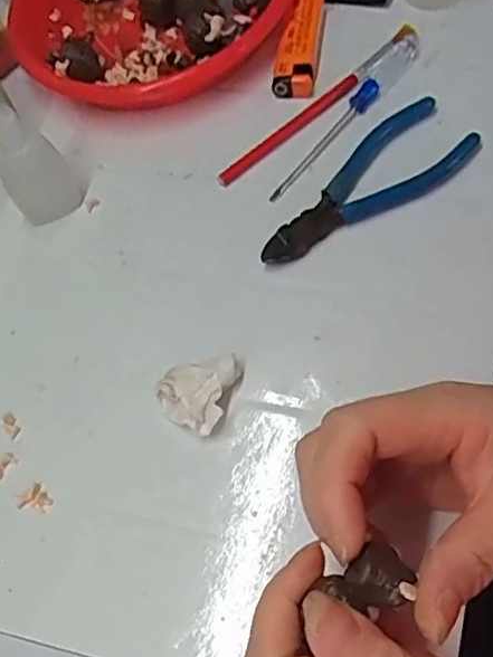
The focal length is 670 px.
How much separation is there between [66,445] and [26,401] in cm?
3.5

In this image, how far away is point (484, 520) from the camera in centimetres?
20.8

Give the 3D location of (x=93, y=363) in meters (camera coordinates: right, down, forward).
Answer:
(-0.079, 0.019, 0.344)

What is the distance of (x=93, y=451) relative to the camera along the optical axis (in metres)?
0.32

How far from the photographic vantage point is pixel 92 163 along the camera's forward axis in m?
0.42

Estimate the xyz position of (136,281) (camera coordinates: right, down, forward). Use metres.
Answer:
(-0.059, -0.024, 0.368)

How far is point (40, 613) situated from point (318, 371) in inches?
6.71

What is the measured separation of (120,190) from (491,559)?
11.47 inches

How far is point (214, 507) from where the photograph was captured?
29.3cm

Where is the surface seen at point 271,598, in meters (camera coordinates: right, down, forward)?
(0.008, 0.088, 0.206)

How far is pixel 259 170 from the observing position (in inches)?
15.29

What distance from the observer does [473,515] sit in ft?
0.69

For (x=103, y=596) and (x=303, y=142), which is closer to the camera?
(x=103, y=596)

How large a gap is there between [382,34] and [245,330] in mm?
204

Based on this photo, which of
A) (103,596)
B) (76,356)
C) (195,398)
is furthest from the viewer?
(76,356)

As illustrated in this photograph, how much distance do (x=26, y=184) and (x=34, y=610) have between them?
0.22 m

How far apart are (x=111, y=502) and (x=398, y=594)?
15.7cm

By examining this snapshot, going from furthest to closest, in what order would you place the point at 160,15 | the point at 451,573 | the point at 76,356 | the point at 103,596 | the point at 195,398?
the point at 160,15
the point at 76,356
the point at 195,398
the point at 103,596
the point at 451,573

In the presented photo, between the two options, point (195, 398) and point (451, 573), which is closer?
point (451, 573)

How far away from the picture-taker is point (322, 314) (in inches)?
13.26

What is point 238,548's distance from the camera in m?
0.28

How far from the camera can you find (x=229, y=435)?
12.23 inches

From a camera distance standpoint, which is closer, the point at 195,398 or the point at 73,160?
the point at 195,398
